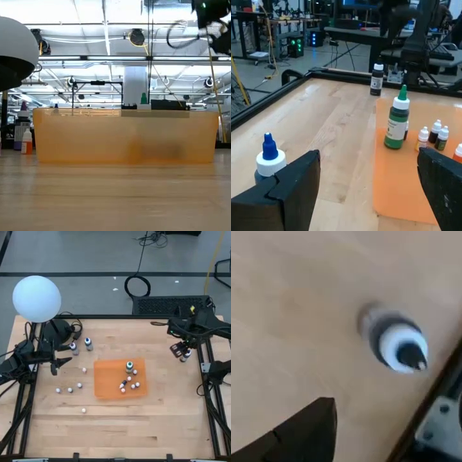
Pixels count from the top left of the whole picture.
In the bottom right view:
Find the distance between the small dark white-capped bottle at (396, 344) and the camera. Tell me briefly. Estimated at 19.2 centimetres.
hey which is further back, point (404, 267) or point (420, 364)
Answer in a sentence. Point (404, 267) is the more distant one.
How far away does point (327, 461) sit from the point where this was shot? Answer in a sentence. It's roughly 9.0 centimetres from the lens.
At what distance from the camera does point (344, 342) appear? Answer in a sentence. Its depth is about 28.0 centimetres.
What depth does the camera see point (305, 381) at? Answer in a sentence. It's roughly 28.6 centimetres from the lens.
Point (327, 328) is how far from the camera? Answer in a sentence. I'd say 27.5 centimetres.
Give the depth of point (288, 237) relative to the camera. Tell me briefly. 25.3 centimetres, roughly.
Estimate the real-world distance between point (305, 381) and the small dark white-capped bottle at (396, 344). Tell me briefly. Looks like 12.2 centimetres.
